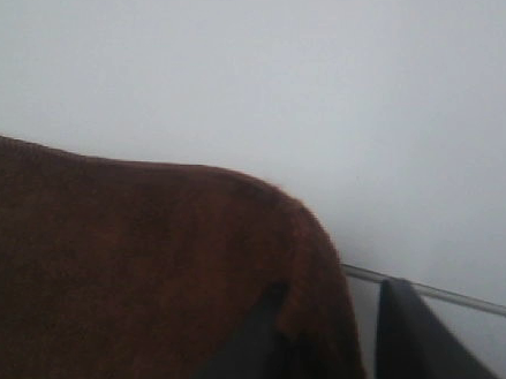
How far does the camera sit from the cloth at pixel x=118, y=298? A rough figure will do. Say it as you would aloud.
twenty centimetres
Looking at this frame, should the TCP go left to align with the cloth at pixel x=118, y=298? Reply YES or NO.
YES
